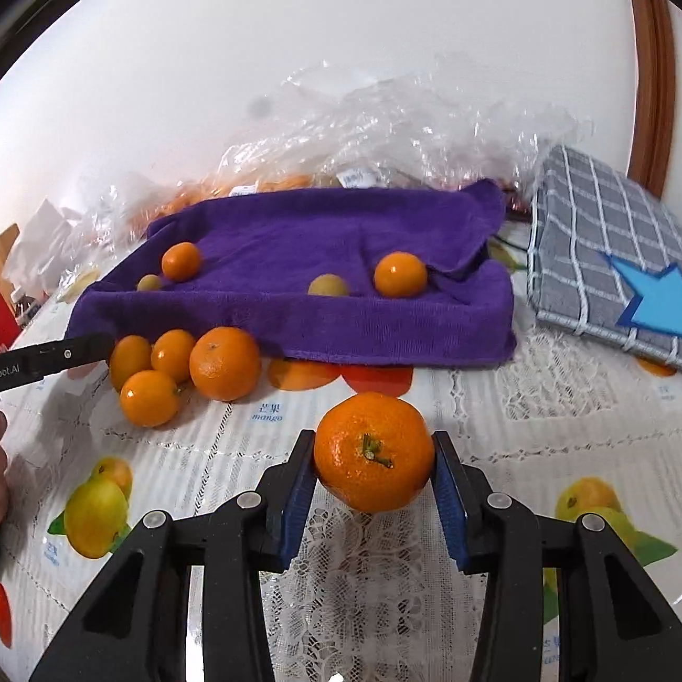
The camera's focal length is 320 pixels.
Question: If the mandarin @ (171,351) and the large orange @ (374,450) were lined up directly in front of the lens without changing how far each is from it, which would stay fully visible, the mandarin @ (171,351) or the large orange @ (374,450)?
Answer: the large orange

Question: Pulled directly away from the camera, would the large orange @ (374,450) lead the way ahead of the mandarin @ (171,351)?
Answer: no

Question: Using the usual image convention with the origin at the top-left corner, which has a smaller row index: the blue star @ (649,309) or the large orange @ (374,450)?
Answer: the blue star

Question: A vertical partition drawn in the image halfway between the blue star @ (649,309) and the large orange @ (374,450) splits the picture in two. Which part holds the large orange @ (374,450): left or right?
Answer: left

